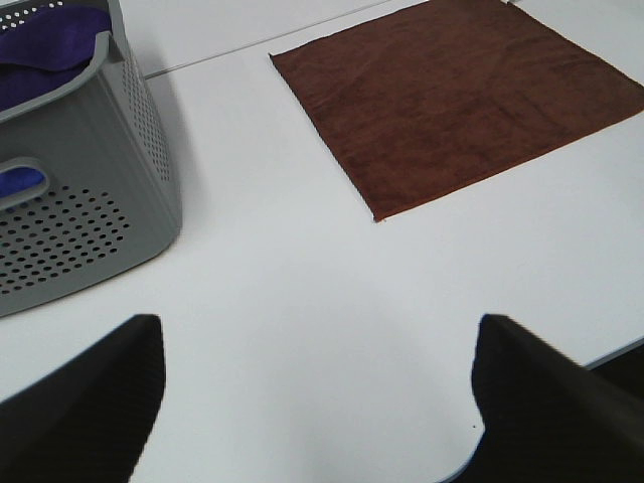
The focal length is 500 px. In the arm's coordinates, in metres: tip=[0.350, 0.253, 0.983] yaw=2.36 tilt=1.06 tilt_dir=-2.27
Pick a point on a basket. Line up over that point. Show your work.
Basket: pixel (102, 213)
Spot straight below the gripper: below the image
Offset right in the image ≈ -0.199 m
Offset up in the image ≈ 0.207 m
Image right, in the arm's axes = (cos(yaw), sin(yaw)) = (cos(2.36), sin(2.36)) = (-0.710, 0.704)
Image up, in the arm's axes = (-sin(yaw), cos(yaw)) = (-0.704, -0.710)
Move = offset right × image right + offset up × image up = -0.199 × (-0.710, 0.704) + 0.207 × (-0.704, -0.710) = (-0.004, -0.287) m
New position = tip + move = (0.350, 0.253) + (-0.004, -0.287) = (0.346, -0.034) m
Length of the move = √((-0.004)² + (-0.287)²) = 0.287 m
Lined up to begin with (within 0.02 m)? 0.287 ≥ 0.02, so no
